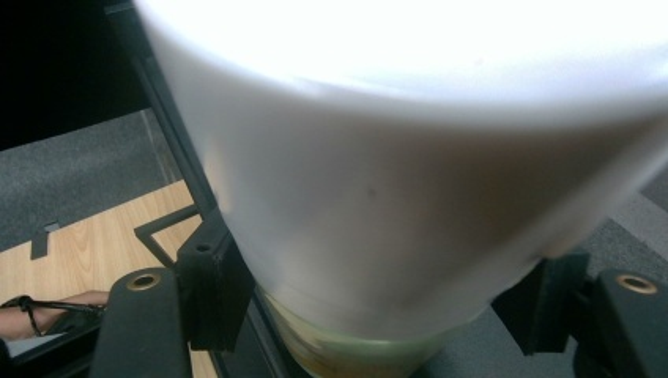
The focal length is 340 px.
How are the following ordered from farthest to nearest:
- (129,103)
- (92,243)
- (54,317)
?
(129,103) > (92,243) > (54,317)

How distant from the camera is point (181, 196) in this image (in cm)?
55.5

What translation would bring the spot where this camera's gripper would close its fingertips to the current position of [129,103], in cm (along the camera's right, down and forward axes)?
(-88.7, -37.6, 135.8)

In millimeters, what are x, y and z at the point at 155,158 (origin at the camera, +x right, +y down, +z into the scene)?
(-742, -126, 1420)

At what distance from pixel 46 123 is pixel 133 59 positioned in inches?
55.66

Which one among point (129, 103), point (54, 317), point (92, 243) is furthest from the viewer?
point (129, 103)

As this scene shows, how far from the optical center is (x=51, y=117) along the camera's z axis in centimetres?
128.8

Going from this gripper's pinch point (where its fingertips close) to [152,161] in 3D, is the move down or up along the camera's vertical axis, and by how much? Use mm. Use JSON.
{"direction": "up", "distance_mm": 119}

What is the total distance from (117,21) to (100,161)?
4.675 feet

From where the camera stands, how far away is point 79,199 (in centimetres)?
129.0

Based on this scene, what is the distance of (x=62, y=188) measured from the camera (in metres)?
1.322

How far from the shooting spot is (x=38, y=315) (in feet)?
1.133

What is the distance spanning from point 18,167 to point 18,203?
0.691 feet

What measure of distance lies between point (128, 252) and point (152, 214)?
0.220ft

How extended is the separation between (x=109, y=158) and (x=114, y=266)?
1.157 meters

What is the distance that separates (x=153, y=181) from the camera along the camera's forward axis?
1.341 m

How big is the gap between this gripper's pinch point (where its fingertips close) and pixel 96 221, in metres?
0.559

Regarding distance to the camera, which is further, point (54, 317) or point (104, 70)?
point (104, 70)

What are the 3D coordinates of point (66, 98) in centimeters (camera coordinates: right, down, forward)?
(-101.8, -34.5, 129.7)

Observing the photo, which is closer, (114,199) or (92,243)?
(92,243)

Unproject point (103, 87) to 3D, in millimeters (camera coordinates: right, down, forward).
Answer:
(-927, -408, 1368)

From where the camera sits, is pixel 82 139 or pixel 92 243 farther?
pixel 82 139

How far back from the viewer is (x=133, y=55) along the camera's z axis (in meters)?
0.248

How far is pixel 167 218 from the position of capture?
0.368 metres

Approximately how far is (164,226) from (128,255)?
0.175m

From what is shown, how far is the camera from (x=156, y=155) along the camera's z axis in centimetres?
143.3
